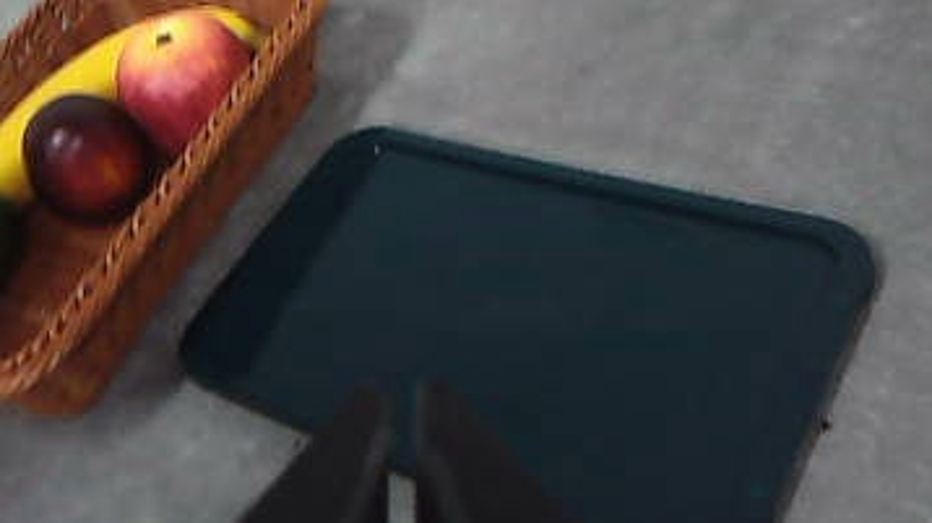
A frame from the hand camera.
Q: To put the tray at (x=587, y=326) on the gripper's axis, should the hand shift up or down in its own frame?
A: down
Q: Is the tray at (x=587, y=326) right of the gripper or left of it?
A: right
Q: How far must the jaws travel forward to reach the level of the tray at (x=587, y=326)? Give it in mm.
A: 316mm
